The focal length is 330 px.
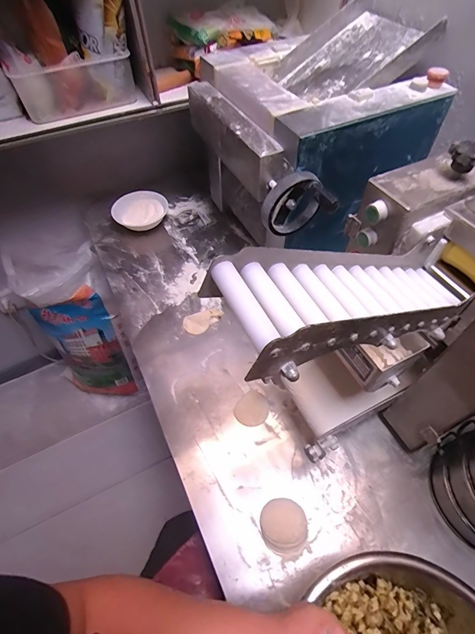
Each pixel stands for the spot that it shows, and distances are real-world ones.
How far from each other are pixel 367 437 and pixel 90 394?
1.275 metres

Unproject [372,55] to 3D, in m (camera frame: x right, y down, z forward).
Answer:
(0.290, -0.561, 0.713)

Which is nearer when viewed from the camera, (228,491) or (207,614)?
(207,614)

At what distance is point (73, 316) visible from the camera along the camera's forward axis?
1.206 m

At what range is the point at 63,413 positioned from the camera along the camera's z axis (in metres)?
1.501

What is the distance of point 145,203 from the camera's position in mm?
1035

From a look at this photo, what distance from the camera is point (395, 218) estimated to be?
0.445 metres

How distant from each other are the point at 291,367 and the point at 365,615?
0.440 metres

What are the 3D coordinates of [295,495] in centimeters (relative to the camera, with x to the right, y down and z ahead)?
(10.6, 32.5, 60.7)

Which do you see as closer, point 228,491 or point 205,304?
point 228,491

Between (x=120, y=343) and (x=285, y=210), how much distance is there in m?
0.904

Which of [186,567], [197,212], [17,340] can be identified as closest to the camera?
[186,567]

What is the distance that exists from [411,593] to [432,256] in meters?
0.497

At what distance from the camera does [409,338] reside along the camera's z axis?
492 mm

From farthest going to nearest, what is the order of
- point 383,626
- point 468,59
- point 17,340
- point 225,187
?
point 17,340 → point 225,187 → point 468,59 → point 383,626

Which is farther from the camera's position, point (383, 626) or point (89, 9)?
point (89, 9)

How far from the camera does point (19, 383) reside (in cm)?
159.3

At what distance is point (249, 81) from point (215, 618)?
872 millimetres

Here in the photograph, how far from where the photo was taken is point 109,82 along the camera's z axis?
752 millimetres

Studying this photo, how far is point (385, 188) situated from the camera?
1.464 ft

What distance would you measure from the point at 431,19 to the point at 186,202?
74.1 cm

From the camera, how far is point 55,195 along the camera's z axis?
3.193 ft

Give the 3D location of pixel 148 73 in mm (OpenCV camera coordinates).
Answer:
(-198, -539, 734)
